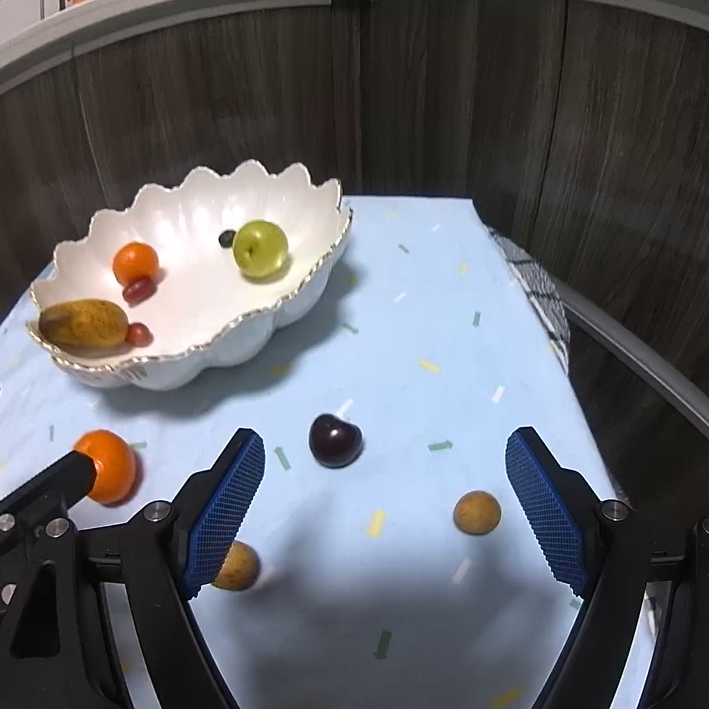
**Question:** If you stood facing the lens, would the loose orange seen at <109, 465> be on your right compared to the dark cherry seen at <336, 440>?
**Answer:** Yes.

**Question:** Suppose the dark cherry seen at <336, 440> is pushed on its left side, camera view. Does it slide toward the loose orange seen at <109, 465>?
**Answer:** No.

